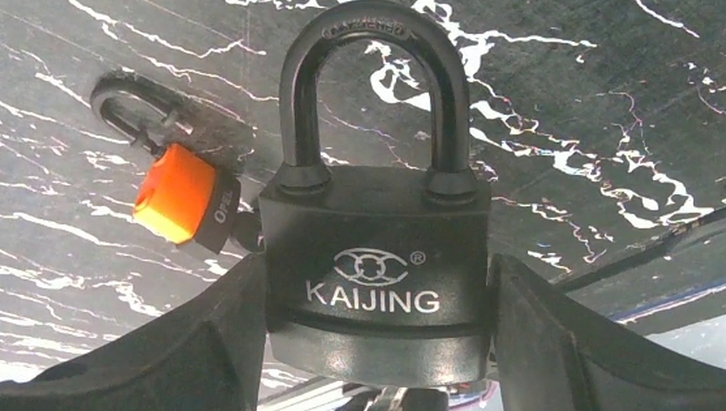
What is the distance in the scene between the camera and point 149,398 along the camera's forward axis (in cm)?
6.9

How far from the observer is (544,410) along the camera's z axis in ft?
0.30

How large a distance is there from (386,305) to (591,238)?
0.25 metres

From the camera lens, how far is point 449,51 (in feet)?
0.38

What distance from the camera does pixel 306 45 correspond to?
0.385 feet

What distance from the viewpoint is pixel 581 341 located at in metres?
0.08

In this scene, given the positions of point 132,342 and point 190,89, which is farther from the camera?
point 190,89

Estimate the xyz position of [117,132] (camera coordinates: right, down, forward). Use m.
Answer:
(-0.113, -0.034, 0.267)

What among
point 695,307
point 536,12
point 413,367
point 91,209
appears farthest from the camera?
point 695,307

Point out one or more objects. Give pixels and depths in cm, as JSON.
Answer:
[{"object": "black padlock", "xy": [374, 227], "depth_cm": 12.6}, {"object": "key", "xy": [181, 195], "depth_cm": 26.7}]

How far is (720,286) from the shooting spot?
1.285 feet

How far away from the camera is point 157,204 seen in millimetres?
258

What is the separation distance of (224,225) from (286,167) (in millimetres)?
155

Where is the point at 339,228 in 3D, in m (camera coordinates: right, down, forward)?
(-0.005, 0.005, 0.128)

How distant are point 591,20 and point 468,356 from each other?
141 mm

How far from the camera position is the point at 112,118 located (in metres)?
0.26

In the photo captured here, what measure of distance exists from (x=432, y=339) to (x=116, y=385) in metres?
0.08

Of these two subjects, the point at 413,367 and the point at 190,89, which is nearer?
the point at 413,367
